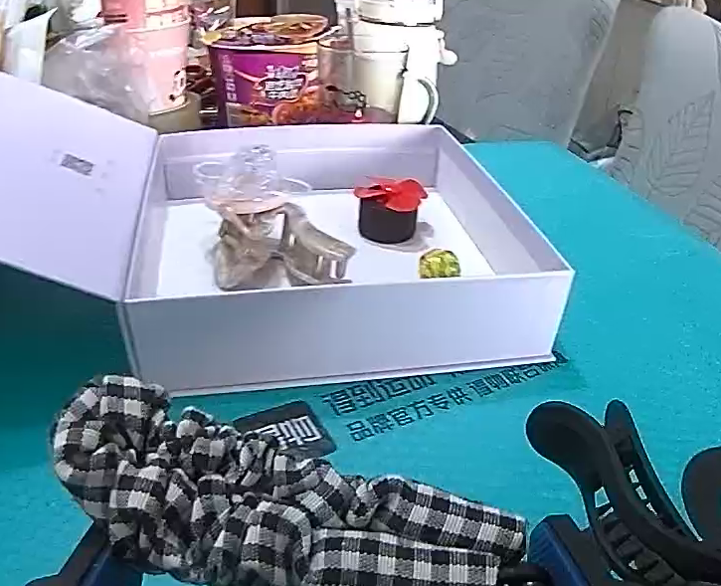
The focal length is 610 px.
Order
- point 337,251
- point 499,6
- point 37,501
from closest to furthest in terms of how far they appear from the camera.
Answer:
point 37,501
point 337,251
point 499,6

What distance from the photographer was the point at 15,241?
241 mm

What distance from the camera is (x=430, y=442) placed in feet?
0.897

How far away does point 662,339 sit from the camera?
354mm

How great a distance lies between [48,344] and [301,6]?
3667 millimetres

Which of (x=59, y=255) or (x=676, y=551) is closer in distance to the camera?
(x=676, y=551)

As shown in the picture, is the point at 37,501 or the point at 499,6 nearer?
the point at 37,501

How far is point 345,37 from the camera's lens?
22.93 inches

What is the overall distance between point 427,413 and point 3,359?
0.765 ft

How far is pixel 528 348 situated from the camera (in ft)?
1.053

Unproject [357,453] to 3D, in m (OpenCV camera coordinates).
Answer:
(-0.001, 0.071, 0.265)

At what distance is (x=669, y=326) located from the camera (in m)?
0.365

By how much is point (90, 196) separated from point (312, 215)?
0.181 metres

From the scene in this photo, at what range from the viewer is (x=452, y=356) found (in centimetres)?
31.2

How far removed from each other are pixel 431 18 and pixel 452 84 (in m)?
0.357

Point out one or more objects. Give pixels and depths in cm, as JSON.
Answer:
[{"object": "checked scrunchie", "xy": [293, 527], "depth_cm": 9.5}, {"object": "teal mat", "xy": [681, 318], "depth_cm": 37.5}, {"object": "open white box", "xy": [353, 338], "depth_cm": 29.2}]

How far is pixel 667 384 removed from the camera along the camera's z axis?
31.8cm

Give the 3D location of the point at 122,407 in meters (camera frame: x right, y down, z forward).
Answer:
(-0.043, 0.020, 0.102)
